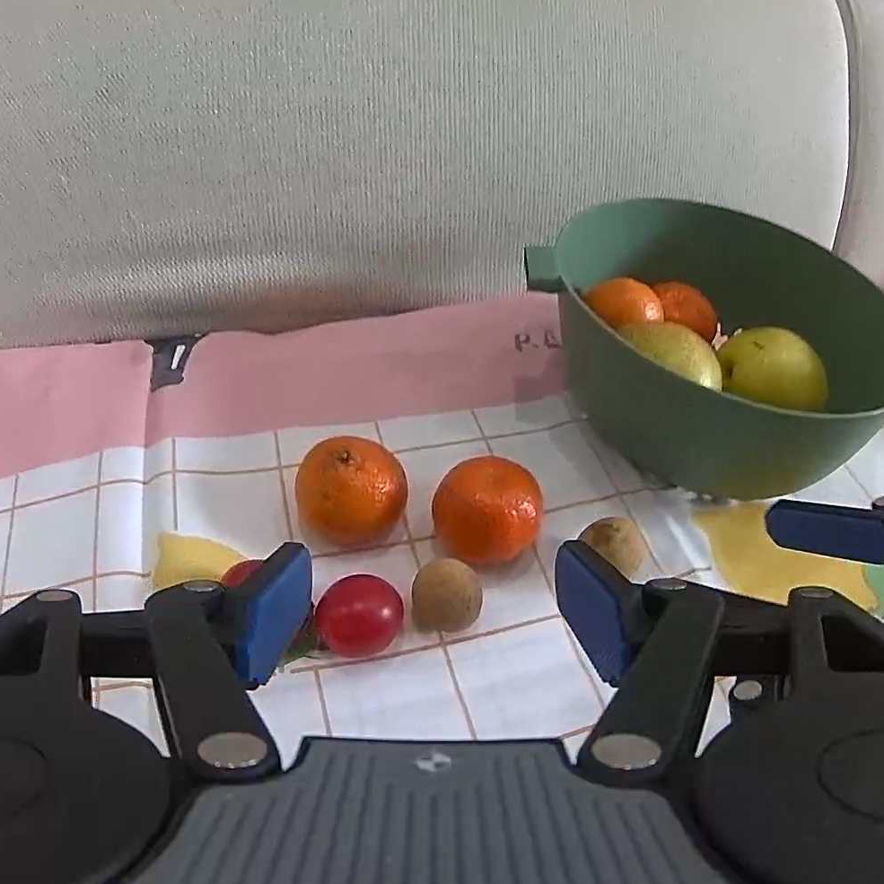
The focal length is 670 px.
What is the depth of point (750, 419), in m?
0.239
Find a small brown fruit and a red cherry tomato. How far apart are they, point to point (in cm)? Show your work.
Small brown fruit: pixel (445, 584), depth ≈ 24.2 cm
Red cherry tomato: pixel (361, 613), depth ≈ 22.7 cm
Offset across the image ≈ 3.1 cm
Depth offset = 24.2 - 22.7 = 1.5 cm
Straight-line distance = sqrt(offset across the image^2 + depth offset^2) = sqrt(3.1^2 + 1.5^2) = 3.4 cm
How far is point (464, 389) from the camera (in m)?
0.353
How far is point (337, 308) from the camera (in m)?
0.421
